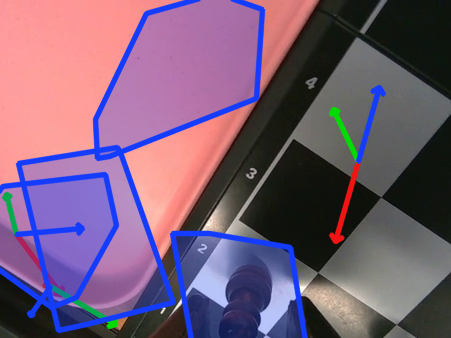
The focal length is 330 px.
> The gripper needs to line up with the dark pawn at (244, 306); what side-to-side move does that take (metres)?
left 0.002
